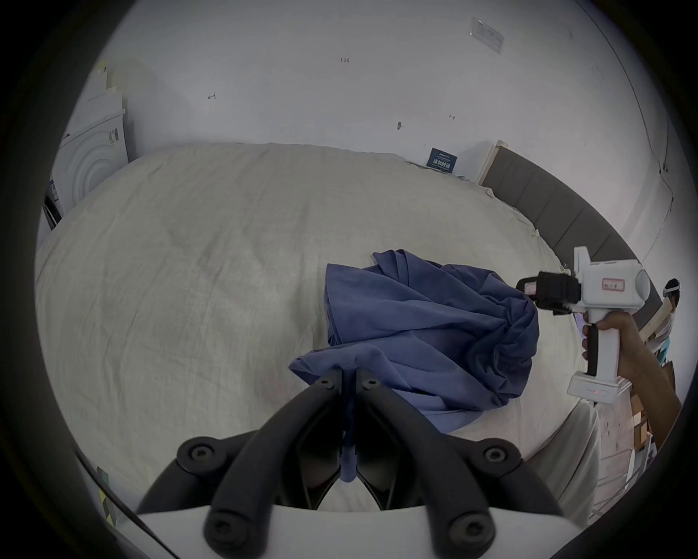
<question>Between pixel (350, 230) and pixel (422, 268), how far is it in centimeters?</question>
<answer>15 centimeters</answer>
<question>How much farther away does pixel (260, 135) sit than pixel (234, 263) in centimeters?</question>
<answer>54 centimeters</answer>
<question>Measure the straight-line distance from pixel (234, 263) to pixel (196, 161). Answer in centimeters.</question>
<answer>61 centimeters</answer>
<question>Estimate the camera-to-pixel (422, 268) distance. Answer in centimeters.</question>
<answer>29 centimeters</answer>
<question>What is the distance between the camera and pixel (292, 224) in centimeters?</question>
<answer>35 centimeters</answer>
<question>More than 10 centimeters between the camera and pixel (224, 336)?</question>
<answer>Yes</answer>
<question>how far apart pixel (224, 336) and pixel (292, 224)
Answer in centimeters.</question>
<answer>22 centimeters</answer>
